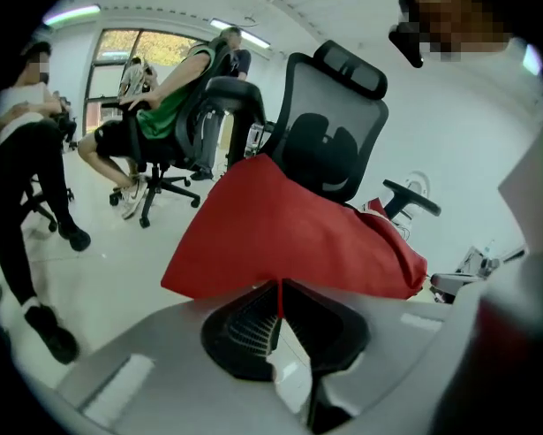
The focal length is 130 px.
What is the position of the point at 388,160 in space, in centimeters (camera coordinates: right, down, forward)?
(136.0, -65.9, 115.9)

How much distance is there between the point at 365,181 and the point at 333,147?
53.24 inches

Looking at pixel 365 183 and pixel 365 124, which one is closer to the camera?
pixel 365 124

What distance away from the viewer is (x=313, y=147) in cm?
45.5

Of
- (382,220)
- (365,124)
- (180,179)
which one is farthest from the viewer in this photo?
(180,179)

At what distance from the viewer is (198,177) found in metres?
1.163

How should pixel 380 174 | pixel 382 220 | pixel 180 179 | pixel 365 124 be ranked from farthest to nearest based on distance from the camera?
pixel 380 174, pixel 180 179, pixel 365 124, pixel 382 220

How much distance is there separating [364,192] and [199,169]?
6.240 ft

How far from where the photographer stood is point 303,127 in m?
0.429

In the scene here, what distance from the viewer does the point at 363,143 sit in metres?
0.453

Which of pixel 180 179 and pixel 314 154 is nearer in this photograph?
pixel 314 154

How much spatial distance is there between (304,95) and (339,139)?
218mm

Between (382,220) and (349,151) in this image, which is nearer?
(382,220)

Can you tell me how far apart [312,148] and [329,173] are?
12.6 centimetres

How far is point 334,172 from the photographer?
495 mm

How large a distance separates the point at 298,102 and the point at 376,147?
4.928 feet

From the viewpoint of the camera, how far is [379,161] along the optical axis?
1.249 metres

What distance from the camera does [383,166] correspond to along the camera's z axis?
4.009ft

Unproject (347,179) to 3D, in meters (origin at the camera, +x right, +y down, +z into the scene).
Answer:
(0.323, -0.164, 0.506)

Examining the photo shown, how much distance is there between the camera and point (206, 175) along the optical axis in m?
1.228

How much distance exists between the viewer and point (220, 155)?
2350 mm

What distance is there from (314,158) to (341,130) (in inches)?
6.64

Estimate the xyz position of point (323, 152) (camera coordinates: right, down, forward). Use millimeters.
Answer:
(202, -252, 464)
